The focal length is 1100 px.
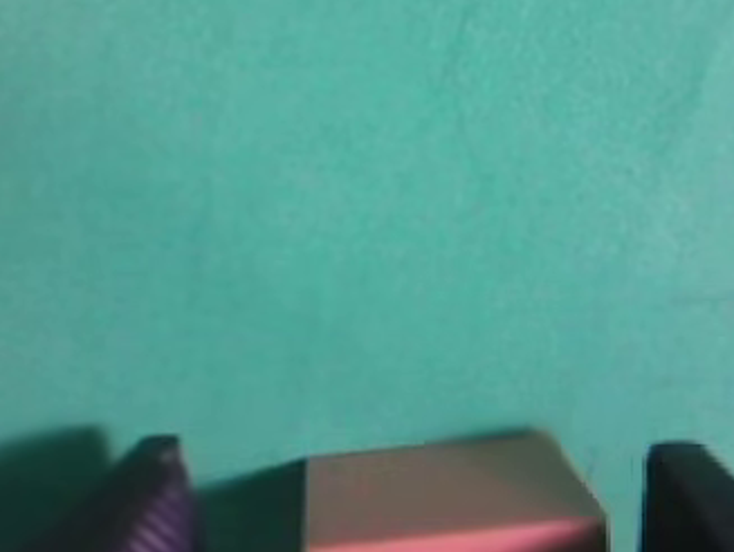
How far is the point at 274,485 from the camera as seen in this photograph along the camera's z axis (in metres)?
0.138

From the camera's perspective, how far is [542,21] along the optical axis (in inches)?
5.04

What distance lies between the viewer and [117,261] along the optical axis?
0.436 ft

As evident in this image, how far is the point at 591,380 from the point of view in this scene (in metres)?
0.136

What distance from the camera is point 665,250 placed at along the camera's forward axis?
0.438 ft

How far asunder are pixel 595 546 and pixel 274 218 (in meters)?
0.052

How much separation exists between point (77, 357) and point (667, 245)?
0.072 metres

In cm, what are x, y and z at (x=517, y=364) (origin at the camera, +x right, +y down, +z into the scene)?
(1.9, 1.1, 13.6)

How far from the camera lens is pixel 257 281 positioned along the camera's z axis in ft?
0.438

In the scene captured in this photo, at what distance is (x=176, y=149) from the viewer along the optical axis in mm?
130

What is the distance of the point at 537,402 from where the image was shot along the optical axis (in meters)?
0.137

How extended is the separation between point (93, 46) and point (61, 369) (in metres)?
0.038

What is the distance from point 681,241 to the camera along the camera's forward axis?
13.3cm

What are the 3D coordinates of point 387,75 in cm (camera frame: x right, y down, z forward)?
(0.2, -2.4, 12.9)

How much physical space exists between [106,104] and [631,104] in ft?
0.204

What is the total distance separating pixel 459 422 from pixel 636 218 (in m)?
0.033

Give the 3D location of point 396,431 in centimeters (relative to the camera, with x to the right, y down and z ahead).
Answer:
(0.4, 1.9, 13.7)
